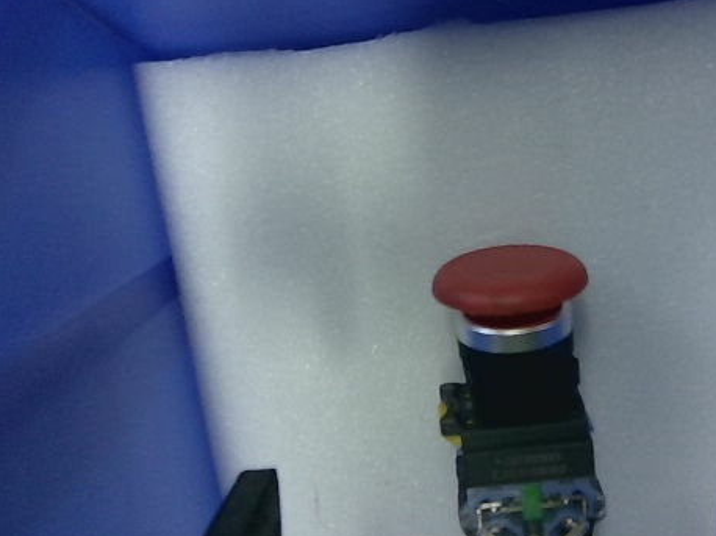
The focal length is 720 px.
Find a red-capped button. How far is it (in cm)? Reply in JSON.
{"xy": [504, 286], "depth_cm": 16.9}
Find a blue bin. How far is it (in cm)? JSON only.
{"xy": [80, 469], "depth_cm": 14.9}
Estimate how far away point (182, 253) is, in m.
0.20
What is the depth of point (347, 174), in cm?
19.5
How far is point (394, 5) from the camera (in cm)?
18.0
